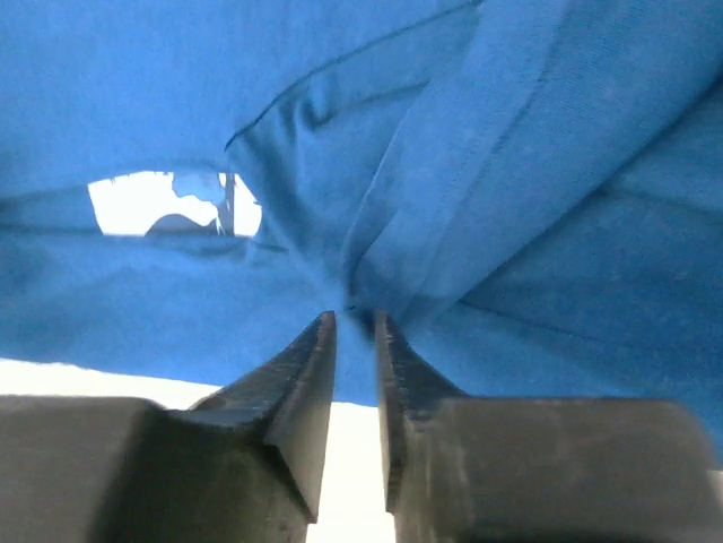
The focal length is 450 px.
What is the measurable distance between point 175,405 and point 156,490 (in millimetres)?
265

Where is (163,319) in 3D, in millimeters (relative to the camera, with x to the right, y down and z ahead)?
(-116, 28, 247)

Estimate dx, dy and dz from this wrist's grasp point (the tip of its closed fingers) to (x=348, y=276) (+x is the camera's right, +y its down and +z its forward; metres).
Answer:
(-0.003, -0.016, 0.023)

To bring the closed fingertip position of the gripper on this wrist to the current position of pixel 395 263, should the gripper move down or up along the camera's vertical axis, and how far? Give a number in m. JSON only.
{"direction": "up", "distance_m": 0.021}

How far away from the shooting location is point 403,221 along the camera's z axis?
0.515ft

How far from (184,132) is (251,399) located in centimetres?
16.2

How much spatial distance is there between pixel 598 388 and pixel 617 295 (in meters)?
0.03

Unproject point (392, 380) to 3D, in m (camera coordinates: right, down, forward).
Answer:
(0.004, 0.022, 0.089)

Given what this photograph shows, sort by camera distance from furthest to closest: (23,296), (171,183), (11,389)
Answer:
1. (11,389)
2. (23,296)
3. (171,183)

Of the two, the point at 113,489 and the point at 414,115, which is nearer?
the point at 113,489

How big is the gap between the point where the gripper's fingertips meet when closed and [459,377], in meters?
0.05

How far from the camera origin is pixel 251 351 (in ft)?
0.70

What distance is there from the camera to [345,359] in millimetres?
189

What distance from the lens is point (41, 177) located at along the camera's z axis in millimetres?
259

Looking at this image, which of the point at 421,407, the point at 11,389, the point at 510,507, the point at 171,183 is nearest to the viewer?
the point at 510,507

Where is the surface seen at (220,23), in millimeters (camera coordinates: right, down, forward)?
(-62, -101, 181)

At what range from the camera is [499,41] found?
0.414 ft

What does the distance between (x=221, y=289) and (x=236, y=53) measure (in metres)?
0.10

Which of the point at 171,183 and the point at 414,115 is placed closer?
the point at 414,115

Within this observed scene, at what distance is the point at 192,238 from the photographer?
0.713 ft

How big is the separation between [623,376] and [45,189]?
0.31m

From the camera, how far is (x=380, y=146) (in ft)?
0.51

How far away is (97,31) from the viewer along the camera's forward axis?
208 mm

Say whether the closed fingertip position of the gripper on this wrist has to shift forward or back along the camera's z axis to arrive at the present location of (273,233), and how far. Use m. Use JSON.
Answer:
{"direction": "forward", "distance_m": 0.033}

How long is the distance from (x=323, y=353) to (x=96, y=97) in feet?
0.66

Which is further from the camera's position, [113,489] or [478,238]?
[478,238]

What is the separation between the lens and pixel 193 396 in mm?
260
